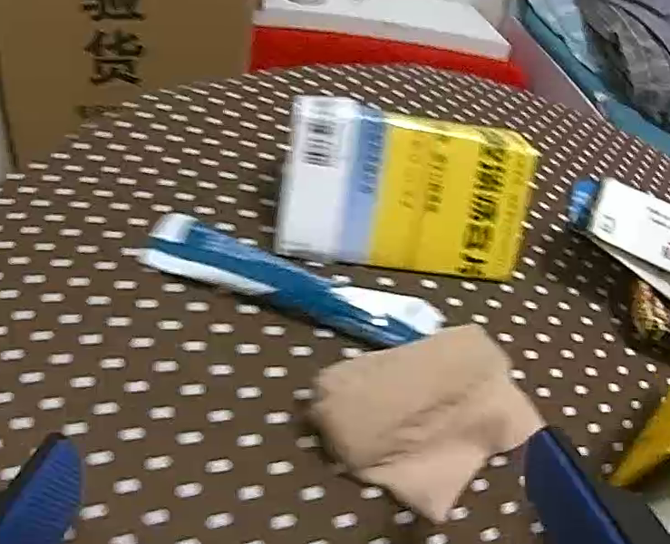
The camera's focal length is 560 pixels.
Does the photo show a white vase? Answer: no
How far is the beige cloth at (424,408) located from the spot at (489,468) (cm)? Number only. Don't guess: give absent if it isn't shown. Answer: 3.5
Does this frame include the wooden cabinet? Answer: no
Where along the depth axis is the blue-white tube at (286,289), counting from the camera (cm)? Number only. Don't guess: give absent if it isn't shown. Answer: 18.4
